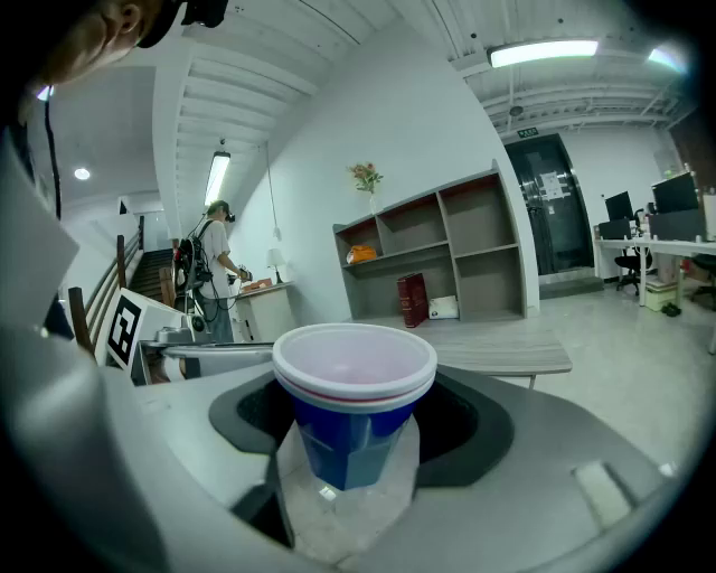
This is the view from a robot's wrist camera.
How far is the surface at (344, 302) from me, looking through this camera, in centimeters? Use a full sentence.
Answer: The camera is separated from the surface at (344, 302) by 126.6 centimeters.
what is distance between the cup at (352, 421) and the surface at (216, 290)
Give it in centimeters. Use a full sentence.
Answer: Measured in 3D, the distance from the cup at (352, 421) to the surface at (216, 290) is 138.6 centimeters.
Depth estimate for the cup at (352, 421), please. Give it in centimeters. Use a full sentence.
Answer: Judging by eye, the cup at (352, 421) is 5.1 centimeters from the camera.
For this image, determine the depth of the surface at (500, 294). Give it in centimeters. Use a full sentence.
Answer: Looking through the camera, the surface at (500, 294) is about 63.1 centimeters away.
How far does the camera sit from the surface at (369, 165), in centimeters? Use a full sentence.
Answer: The depth of the surface at (369, 165) is 73.3 centimeters.
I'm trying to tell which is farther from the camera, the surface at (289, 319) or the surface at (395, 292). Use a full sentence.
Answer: Of the pair the surface at (289, 319) and the surface at (395, 292), the one farther out is the surface at (289, 319).
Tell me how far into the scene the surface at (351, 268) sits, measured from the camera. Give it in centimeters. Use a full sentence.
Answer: In this image, the depth of the surface at (351, 268) is roughly 108.5 centimeters.
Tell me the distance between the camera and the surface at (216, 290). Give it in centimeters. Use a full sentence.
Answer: The distance from the camera to the surface at (216, 290) is 99.8 centimeters.
